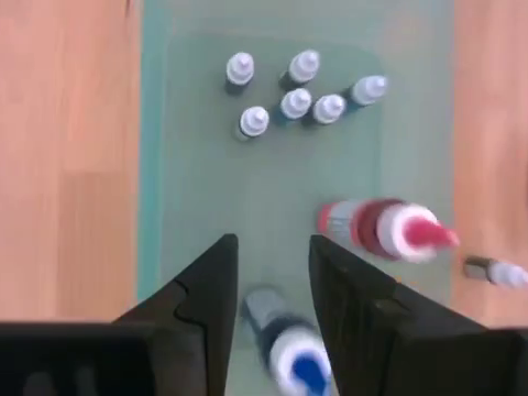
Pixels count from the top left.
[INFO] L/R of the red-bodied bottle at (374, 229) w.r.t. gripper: right
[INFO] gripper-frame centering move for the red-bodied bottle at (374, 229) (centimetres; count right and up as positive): (6.3, -3.1)
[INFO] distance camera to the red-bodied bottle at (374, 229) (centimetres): 20.1
